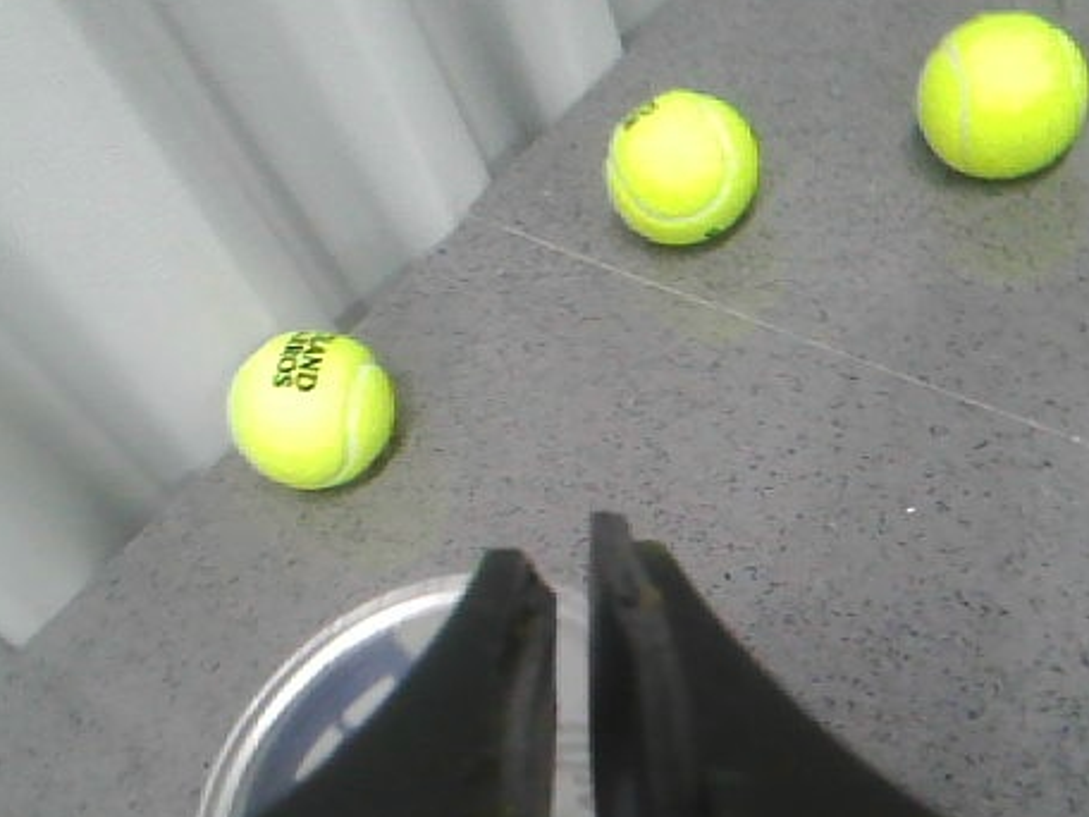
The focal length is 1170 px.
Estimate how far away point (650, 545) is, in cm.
12.0
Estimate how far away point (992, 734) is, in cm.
35.8
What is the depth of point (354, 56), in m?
0.538
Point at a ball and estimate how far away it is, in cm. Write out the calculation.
Location: (1006, 80)
Edge pixels: (1004, 13), (1004, 177)
Apparent size = 177 − 13 = 164 px
Physical size ≈ 6.7 cm
Distance = focal length × physical size / apparent size = 1170 × 6.7 / 164 = 47.8 cm
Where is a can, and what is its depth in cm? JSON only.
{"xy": [368, 634], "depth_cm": 20.6}
